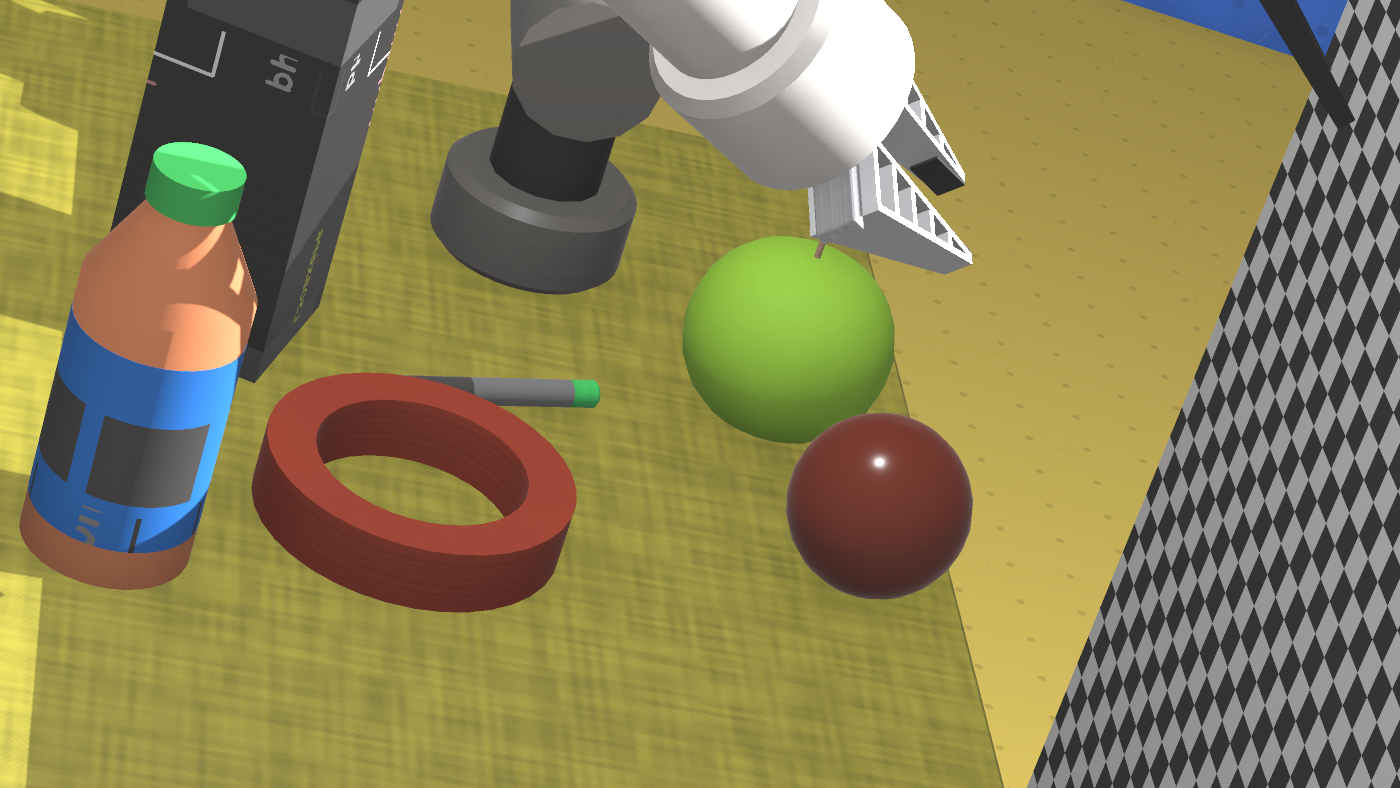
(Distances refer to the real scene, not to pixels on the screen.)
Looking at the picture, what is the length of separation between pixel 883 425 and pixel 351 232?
0.849 feet

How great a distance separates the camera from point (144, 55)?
1.651m

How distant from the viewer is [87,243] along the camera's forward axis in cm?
151.1

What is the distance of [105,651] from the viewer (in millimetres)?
1297

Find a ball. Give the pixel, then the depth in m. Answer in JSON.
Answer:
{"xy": [879, 506], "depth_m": 1.413}

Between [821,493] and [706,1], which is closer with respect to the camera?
[706,1]

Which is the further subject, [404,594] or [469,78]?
[469,78]

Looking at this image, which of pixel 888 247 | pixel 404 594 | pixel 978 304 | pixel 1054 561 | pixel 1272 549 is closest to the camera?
pixel 888 247

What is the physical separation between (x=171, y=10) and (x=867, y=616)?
32.6cm

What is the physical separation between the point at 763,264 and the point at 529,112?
0.113 meters

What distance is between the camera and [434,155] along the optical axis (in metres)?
1.649

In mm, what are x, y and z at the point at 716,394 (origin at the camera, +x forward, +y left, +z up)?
(1503, -6, 0)

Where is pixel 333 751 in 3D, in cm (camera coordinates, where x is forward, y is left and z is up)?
(128.7, 11.7, -11.4)

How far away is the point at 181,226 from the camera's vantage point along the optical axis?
127.6 centimetres

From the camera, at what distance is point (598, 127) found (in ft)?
5.063

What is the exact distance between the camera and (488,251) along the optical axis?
156.6cm

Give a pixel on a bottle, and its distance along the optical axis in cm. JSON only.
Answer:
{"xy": [144, 380], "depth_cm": 128.6}

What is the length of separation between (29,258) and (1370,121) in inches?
22.31

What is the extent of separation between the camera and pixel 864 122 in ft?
3.964
